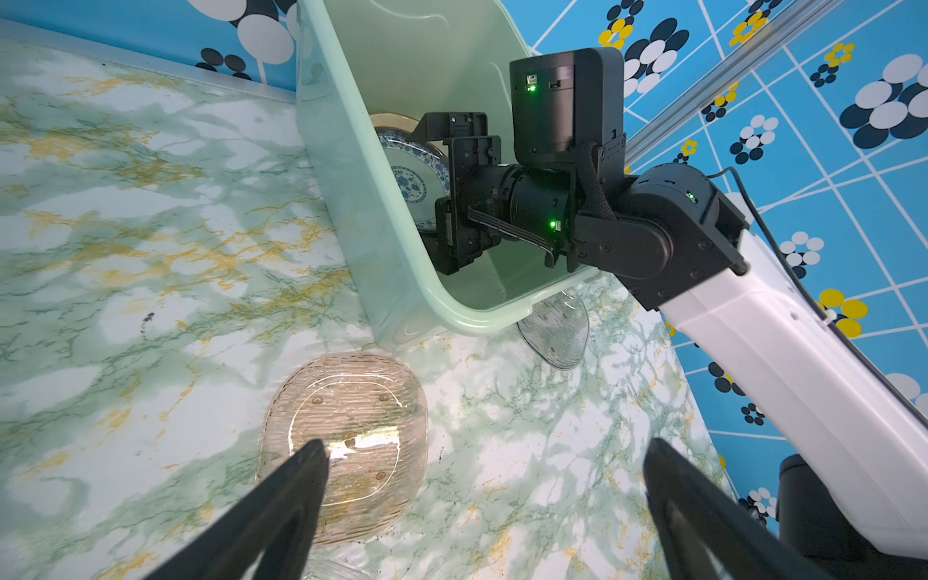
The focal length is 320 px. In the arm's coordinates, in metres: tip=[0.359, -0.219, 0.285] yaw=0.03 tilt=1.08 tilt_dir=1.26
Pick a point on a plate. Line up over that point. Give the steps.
Plate: pixel (417, 162)
Where the gripper would land: (320, 466)
Gap right in the image ≈ 0.037 m
Gap up in the image ≈ 0.325 m
Image right, in the arm's axes = (cos(yaw), sin(yaw)) = (cos(0.03), sin(0.03)) = (1.000, 0.030)
Image up, in the arm's axes = (-sin(yaw), cos(yaw)) = (-0.030, 1.000)
Move = gap right × image right + gap up × image up = 0.037 × (1.000, 0.030) + 0.325 × (-0.030, 1.000) = (0.027, 0.326) m
Goal = tip + move = (0.359, -0.219) + (0.027, 0.326) = (0.386, 0.107) m
Distance to move = √(0.027² + 0.326²) = 0.327 m
Already lined up (within 0.02 m)? 0.327 ≥ 0.02, so no
